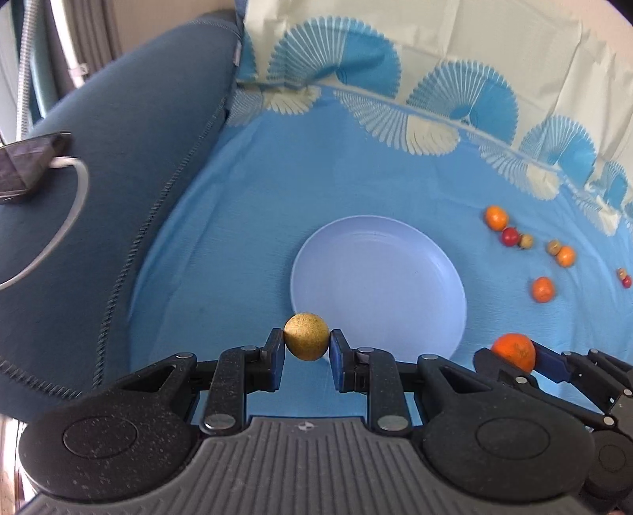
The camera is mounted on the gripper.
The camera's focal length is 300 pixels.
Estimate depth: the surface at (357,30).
Roughly 40.6 cm from the viewpoint.
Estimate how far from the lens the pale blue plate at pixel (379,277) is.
32.4 cm or so.
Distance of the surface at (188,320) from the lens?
27.8 cm, roughly.
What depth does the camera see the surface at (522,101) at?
The depth is 44.3 cm.
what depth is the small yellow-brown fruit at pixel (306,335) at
That's 13.2 cm.
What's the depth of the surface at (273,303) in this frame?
29.9 cm or so.
